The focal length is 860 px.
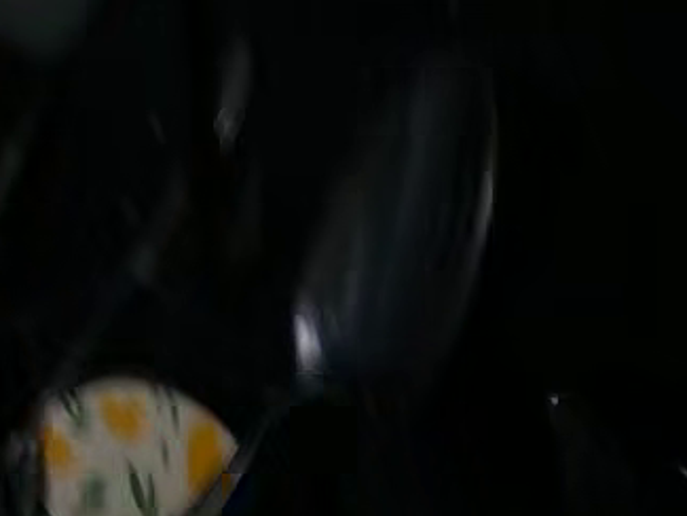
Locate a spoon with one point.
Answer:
(390, 250)

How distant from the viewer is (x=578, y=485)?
9.0 cm

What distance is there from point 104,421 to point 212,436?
4.4 centimetres

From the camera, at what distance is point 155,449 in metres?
0.207

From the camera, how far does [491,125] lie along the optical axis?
0.457 ft

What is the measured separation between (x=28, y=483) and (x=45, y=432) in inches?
0.60

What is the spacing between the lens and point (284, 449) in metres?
0.094

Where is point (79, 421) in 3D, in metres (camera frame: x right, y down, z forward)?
(-0.071, 0.044, 0.229)

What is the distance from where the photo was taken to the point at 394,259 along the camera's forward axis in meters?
0.140

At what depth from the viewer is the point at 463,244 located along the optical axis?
134 millimetres

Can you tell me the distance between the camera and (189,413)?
203 millimetres

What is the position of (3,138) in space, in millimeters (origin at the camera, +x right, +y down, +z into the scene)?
(-134, -47, 344)

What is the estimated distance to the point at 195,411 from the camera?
20.1 centimetres
